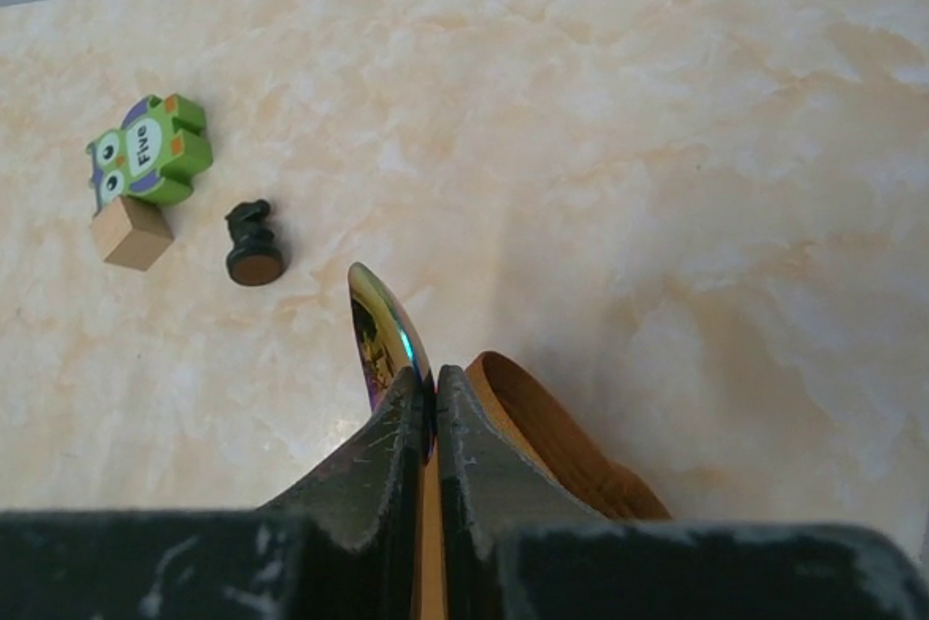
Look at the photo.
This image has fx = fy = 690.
(1) If the camera focused exactly on the rainbow spoon at <379, 328>, would the green owl block at <149, 151> be blurred because it lies in front of the focus or behind the focus?
a: behind the focus b: in front of the focus
Solution: a
(2) Suppose someone stood far beyond both objects, looking straight back toward the camera. Which would be nearer to them, the green owl block at <149, 151> or the rainbow spoon at <379, 328>?
a: the rainbow spoon b: the green owl block
Solution: b
(3) From the camera's viewpoint, would 'go left of the green owl block at <149, 151>' be a good hint for finding the rainbow spoon at <379, 328>?
a: yes b: no
Solution: b
(4) In the camera image, is it false that the green owl block at <149, 151> isn't on the rainbow spoon at <379, 328>'s right?
a: no b: yes
Solution: a
